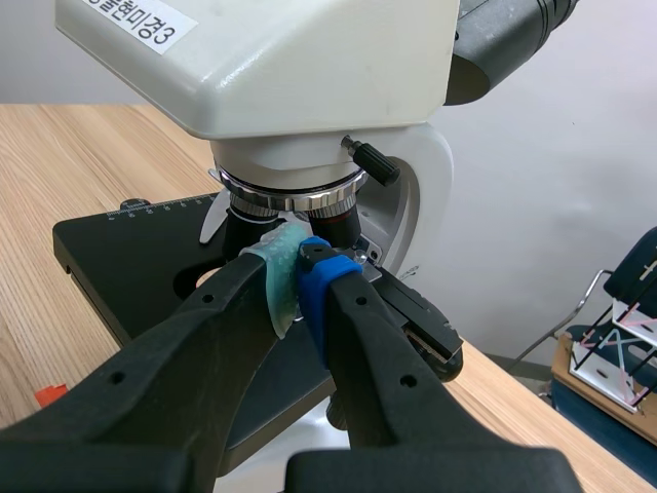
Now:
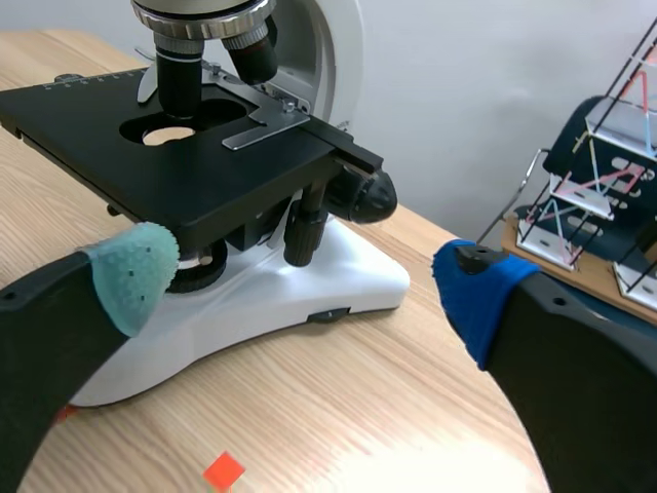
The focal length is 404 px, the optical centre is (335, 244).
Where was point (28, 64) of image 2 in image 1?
[112, 136]
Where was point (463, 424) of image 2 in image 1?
out of view
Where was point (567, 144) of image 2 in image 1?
[634, 269]
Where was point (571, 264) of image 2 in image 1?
[634, 405]
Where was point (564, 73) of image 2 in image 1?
[633, 195]
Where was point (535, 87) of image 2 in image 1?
[600, 205]
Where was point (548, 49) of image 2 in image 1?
[617, 170]
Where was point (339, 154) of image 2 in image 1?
[411, 327]
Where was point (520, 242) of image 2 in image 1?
[574, 369]
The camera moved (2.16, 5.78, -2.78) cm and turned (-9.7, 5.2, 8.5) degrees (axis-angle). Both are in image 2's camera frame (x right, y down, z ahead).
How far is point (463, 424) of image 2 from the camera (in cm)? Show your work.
Match in image 1: out of view, so can't triangulate
Depth by eye ≈ 33.2 cm
